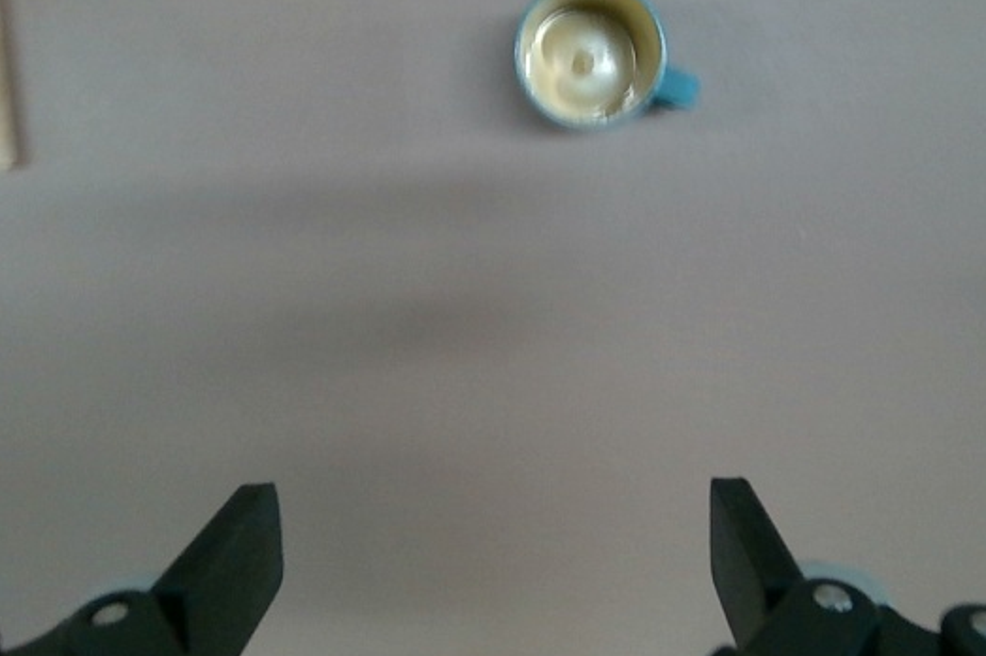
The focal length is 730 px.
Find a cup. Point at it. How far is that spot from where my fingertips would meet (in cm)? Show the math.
Where the fingertips would meet: at (495, 492), depth ~ 16.4 cm
Cup: at (591, 65), depth ~ 48.8 cm
Forward = object depth - fingertip depth = 48.8 - 16.4 = 32.4 cm
Right of the fingertips ~ 4.2 cm
Down from the fingertips ~ -16.8 cm
Distance = sqrt(forward**2 + right**2 + down**2) = sqrt(32.4**2 + 4.2**2 + (-16.8)**2) = 36.7 cm
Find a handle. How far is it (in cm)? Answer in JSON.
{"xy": [679, 87], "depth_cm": 47.0}
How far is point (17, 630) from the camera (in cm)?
55.3
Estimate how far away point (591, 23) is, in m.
0.471
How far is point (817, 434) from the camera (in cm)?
52.0
